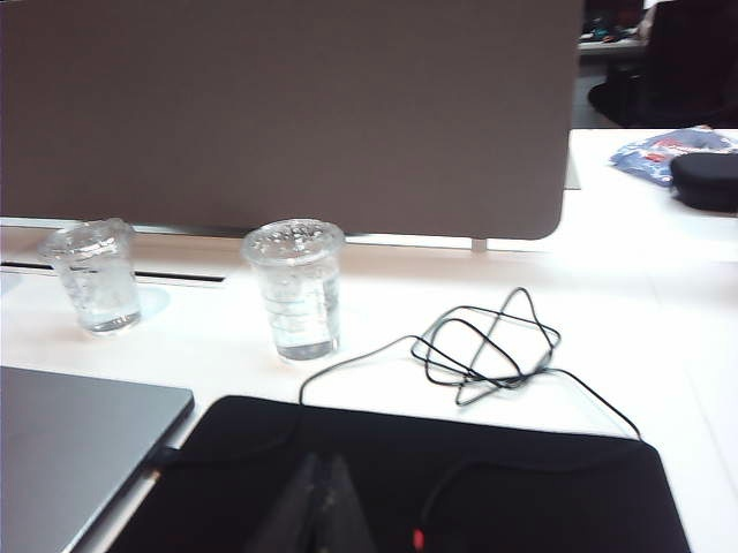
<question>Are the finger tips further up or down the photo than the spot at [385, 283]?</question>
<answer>down</answer>
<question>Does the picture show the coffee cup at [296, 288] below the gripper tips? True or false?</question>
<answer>false</answer>
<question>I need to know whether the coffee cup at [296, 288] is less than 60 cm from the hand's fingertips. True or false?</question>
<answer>true</answer>
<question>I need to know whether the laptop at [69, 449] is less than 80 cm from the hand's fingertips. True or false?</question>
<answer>true</answer>
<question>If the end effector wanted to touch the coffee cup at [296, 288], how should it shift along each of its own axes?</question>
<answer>left: 6.7 cm, down: 17.1 cm, forward: 32.5 cm</answer>
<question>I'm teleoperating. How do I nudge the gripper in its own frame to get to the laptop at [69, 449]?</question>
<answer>left: 23.2 cm, down: 24.6 cm, forward: 20.9 cm</answer>
